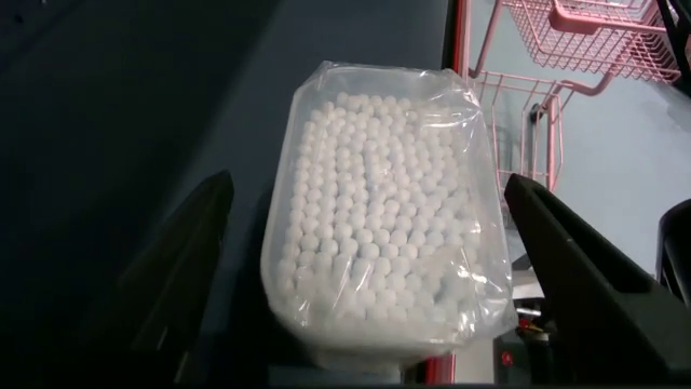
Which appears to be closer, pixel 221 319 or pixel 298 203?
pixel 298 203

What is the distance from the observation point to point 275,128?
0.696ft

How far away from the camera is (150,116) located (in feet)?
0.708

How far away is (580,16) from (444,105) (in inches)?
27.11

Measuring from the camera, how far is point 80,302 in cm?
16.2

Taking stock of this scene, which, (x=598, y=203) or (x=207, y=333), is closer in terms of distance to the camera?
(x=207, y=333)

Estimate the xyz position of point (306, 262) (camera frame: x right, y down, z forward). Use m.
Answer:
(-0.009, 0.015, 0.087)

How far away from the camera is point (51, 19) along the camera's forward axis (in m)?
0.249

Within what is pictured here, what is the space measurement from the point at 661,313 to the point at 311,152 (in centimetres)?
8.6

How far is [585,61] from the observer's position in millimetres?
670

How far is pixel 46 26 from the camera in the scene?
0.246m

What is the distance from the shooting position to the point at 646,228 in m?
1.115

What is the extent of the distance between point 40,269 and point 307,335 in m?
0.165

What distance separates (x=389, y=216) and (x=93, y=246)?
15.6 cm

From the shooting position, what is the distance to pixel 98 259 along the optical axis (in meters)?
0.172

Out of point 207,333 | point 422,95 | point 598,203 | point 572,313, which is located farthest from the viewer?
point 598,203

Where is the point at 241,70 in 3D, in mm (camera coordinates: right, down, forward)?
(-69, -87, 236)

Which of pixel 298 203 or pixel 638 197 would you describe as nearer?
pixel 298 203

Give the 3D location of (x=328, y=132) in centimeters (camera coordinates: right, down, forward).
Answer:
(-0.5, -2.0, 10.7)

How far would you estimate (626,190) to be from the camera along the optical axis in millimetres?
1178

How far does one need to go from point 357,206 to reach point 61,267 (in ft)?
0.521

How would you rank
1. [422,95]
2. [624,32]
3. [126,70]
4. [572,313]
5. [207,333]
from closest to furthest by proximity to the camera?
[572,313] → [422,95] → [207,333] → [126,70] → [624,32]

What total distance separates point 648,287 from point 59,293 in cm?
21.7
